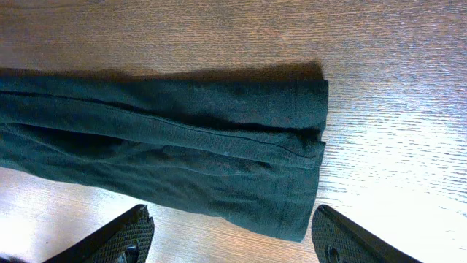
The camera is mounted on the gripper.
### What's the sideways correction so the jaws line up with the garment at 206,148? (in cm) Reply in plain English.
2.0 centimetres to the left or so.

### After going 13 centimetres forward, am I still short of the garment at 206,148?
no

